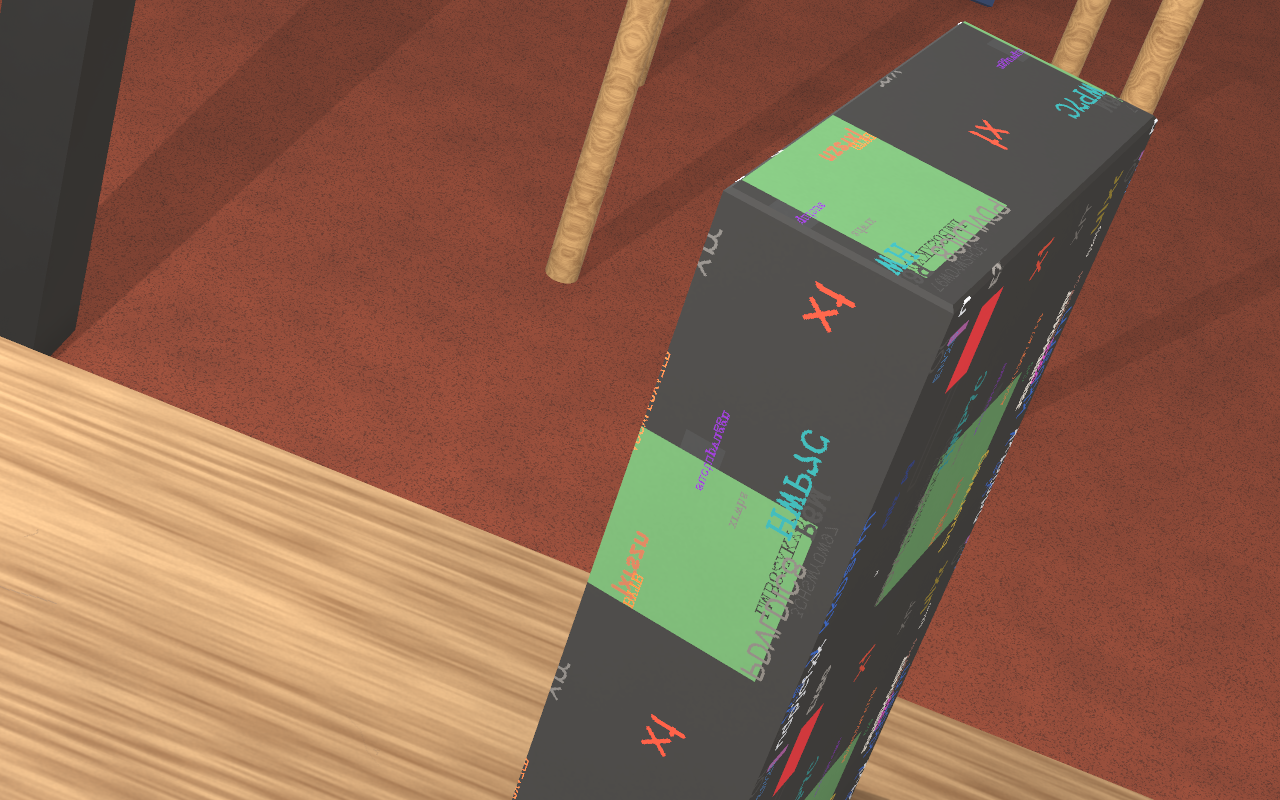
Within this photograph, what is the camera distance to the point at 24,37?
63.06 inches

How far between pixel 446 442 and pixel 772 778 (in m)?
1.417

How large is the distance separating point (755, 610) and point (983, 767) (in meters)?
0.176

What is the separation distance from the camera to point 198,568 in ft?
1.741

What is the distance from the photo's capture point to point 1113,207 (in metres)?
0.431

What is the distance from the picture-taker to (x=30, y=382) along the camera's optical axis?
566 mm

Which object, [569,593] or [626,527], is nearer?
[626,527]

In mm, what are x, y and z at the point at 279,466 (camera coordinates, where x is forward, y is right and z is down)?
(566, -82, 15)

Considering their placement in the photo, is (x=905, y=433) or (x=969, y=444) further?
(x=969, y=444)

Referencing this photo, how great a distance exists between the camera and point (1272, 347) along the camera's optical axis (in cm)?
229.7

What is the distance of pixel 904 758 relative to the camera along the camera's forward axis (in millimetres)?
545

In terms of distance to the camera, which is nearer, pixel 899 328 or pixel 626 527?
pixel 899 328

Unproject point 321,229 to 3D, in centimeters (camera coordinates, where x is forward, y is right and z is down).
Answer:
(200.9, -25.6, -13.7)

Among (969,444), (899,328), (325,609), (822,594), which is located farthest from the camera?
(325,609)

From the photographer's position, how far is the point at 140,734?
19.15 inches

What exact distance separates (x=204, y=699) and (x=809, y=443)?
0.581ft

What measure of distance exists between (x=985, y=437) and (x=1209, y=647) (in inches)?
59.28

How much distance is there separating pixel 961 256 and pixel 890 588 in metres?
0.080

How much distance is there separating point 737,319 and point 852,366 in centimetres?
1.9

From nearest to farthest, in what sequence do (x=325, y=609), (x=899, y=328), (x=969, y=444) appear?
1. (x=899, y=328)
2. (x=969, y=444)
3. (x=325, y=609)

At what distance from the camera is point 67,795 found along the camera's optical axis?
18.44 inches

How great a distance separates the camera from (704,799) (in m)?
0.411

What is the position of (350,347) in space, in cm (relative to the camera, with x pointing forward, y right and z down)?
(188.7, -21.9, -4.0)
